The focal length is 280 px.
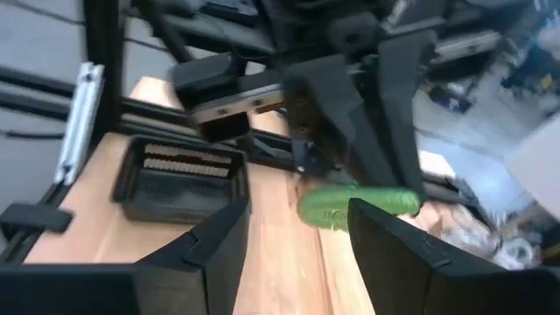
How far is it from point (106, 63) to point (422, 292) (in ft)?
1.37

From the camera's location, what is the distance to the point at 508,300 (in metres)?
0.04

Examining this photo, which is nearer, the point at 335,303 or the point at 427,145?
the point at 335,303

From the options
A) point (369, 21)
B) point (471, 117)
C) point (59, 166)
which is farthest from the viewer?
point (471, 117)

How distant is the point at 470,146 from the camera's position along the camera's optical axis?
3.21 metres

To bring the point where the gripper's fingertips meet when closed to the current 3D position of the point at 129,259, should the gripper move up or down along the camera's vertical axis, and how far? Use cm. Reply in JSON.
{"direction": "down", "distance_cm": 9.1}

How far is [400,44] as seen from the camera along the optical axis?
0.420 feet

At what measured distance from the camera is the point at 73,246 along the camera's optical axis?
29.8cm

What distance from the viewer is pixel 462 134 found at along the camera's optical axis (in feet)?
11.20

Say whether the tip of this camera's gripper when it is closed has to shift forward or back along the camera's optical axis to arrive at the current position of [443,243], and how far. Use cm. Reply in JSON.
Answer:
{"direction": "back", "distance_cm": 3.9}

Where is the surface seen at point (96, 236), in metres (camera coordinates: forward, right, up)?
(0.312, -0.202, -0.086)

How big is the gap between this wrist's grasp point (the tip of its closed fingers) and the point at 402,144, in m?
0.05

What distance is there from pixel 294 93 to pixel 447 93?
14.597 ft

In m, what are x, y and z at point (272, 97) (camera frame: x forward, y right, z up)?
(0.156, -0.003, 0.034)

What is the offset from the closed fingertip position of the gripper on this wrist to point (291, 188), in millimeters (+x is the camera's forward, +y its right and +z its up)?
(369, 12, -30)

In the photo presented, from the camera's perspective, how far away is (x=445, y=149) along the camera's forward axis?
9.683 ft

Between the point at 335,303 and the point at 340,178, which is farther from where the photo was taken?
the point at 340,178

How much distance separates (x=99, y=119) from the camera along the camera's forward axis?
0.40 metres

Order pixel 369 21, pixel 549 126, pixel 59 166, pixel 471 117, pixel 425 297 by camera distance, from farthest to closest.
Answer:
pixel 471 117, pixel 549 126, pixel 59 166, pixel 369 21, pixel 425 297

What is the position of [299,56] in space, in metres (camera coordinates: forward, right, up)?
(0.144, 0.011, 0.052)

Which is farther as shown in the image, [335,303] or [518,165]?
[518,165]

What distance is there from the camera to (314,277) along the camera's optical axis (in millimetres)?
370

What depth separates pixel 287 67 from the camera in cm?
12.9

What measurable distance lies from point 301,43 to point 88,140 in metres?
0.34

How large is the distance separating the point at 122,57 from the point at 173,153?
0.468 feet

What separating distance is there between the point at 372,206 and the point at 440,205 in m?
0.59

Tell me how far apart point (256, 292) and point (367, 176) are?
26.2 cm
